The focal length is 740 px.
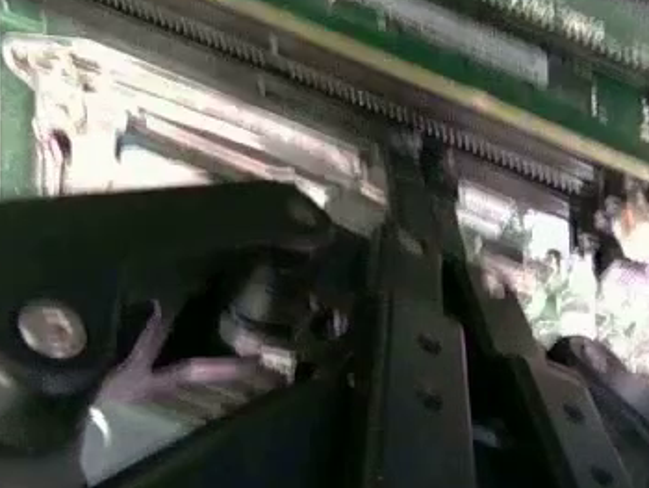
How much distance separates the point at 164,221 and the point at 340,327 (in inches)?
1.18

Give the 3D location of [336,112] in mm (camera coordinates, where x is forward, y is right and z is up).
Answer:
(153, 3, 27)

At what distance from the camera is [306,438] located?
78 mm

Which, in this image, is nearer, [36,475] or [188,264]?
[36,475]

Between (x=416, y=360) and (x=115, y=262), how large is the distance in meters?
0.036

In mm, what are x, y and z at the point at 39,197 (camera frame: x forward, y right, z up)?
(87, -33, 5)

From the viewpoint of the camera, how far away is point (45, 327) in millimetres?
72

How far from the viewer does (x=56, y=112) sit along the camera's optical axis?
0.542ft

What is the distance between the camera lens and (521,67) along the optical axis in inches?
4.67

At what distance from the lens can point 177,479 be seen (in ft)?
0.220

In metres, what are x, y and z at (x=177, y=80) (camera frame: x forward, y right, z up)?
(0.157, -0.031, 0.035)

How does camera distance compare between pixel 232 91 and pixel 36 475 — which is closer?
pixel 36 475

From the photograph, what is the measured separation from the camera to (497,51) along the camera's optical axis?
0.120m

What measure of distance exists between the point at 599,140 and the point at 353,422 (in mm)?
62

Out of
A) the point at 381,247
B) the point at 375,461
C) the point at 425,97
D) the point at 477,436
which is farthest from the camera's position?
the point at 425,97

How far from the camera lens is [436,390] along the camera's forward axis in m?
0.082

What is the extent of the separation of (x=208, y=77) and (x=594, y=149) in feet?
0.266

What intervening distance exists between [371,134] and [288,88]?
0.020 metres

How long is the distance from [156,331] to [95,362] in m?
0.025

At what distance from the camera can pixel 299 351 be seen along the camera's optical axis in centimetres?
10.9

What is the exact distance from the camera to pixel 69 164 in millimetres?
175

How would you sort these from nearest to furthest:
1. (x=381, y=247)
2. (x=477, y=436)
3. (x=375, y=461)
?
(x=375, y=461)
(x=477, y=436)
(x=381, y=247)

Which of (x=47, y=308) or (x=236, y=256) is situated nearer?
(x=47, y=308)
